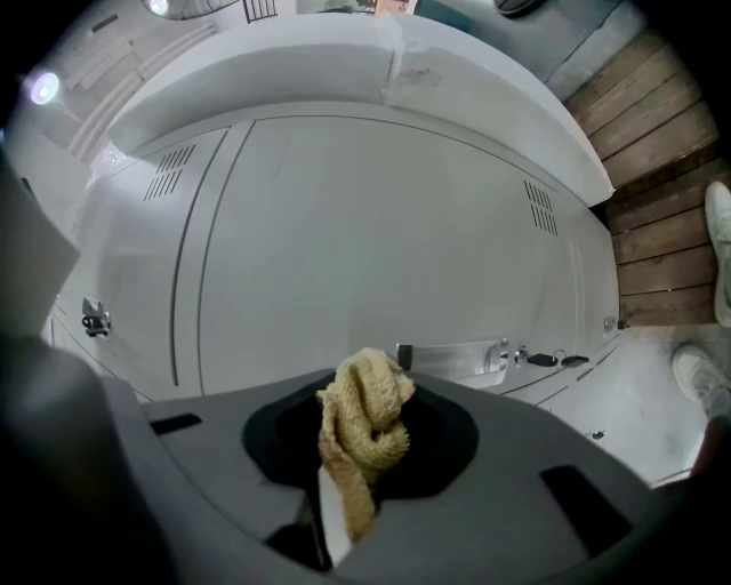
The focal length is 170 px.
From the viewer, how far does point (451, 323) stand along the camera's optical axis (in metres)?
0.122

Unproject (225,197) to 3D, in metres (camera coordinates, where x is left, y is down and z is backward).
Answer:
(0.115, -0.074, -0.109)

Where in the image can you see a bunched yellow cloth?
(364, 421)

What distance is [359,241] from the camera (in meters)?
0.119

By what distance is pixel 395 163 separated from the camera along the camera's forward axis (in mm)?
129

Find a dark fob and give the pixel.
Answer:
(539, 359)

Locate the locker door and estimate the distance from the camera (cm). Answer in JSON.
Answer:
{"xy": [388, 251], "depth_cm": 12.1}

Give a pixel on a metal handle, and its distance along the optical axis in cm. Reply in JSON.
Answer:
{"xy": [451, 358], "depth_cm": 11.9}

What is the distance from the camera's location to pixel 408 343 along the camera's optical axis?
0.116m

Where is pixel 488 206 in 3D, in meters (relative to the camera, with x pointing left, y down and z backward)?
(-0.118, -0.078, -0.138)

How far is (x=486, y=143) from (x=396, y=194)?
0.163m

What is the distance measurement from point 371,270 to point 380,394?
7.7 cm

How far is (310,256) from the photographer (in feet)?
0.372

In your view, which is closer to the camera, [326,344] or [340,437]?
[340,437]

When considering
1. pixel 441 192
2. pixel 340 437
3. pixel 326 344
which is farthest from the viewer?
pixel 441 192

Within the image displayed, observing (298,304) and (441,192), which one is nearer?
(298,304)

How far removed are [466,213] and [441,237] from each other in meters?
0.039

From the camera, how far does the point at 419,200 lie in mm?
128

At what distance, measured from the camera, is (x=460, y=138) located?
0.472ft

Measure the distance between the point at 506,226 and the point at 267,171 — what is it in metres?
0.224

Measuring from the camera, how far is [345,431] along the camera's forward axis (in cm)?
7.0
